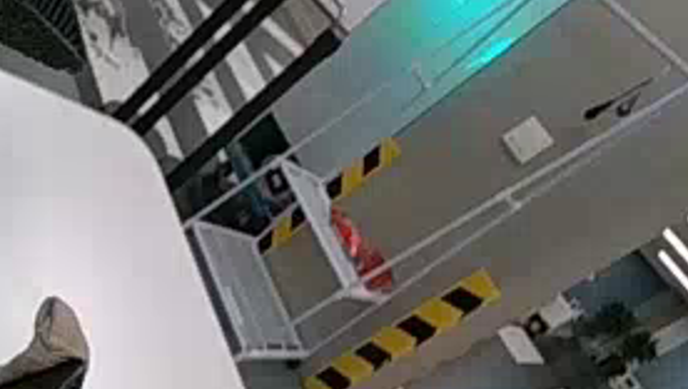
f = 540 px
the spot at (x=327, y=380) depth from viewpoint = 1991 millimetres
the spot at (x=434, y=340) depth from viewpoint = 2039 millimetres
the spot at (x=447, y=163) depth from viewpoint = 1988 millimetres
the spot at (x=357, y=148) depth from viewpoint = 2168 millimetres
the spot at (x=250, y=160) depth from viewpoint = 2537 millimetres
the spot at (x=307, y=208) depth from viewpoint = 1824 millimetres
